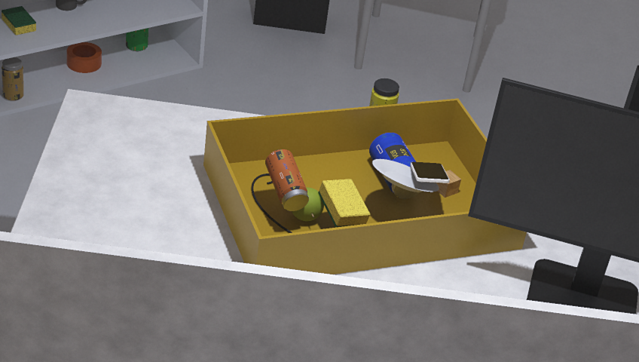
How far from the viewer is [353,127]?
2.870 m

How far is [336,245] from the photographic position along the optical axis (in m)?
2.518

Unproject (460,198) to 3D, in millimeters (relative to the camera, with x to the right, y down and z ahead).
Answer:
(313, 39, 2816)

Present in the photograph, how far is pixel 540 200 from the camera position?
248.9 centimetres

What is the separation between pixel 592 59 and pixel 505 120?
2307 mm

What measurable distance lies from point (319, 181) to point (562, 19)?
7.531 feet

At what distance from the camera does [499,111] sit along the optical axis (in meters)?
2.402

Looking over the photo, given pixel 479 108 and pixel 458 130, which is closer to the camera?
pixel 458 130

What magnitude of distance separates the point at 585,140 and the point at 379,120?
0.619 meters

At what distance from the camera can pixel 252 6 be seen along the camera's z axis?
181.19 inches

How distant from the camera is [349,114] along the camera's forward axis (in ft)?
9.319

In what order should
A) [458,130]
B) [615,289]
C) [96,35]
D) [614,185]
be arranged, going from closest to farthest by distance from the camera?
[614,185] → [615,289] → [458,130] → [96,35]

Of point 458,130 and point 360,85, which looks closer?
point 458,130

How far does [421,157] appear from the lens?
9.587 ft

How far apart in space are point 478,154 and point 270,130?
0.472 metres

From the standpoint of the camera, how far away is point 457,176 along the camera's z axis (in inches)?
113.51

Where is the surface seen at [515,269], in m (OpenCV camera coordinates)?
(0.410, 0.186, 2.649)
